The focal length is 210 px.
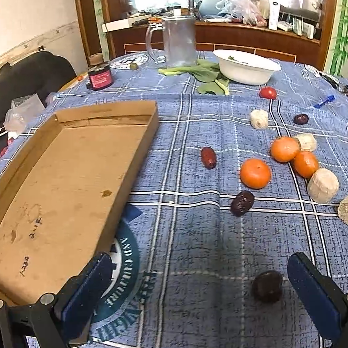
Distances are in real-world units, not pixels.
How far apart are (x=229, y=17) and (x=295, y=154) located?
104.0 centimetres

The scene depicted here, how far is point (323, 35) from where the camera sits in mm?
605

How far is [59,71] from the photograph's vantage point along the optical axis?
1.091 m

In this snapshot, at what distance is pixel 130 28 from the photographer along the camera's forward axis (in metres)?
0.969

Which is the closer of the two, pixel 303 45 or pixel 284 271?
pixel 284 271

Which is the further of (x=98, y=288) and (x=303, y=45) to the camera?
(x=303, y=45)

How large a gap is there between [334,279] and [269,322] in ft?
0.252

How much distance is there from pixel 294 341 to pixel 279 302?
0.039 meters

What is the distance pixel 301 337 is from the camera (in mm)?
101

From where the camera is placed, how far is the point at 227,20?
785 mm

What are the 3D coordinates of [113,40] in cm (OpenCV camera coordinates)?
(-41.5, -86.5, 110.5)

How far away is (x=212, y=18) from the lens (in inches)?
32.53

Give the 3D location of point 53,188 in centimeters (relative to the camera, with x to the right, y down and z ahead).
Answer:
(-16.1, 1.6, 24.2)

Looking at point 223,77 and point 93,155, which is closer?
point 93,155

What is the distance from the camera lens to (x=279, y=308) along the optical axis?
124mm

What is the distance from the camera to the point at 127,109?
30.3cm

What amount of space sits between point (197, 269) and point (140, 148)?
14.2 centimetres
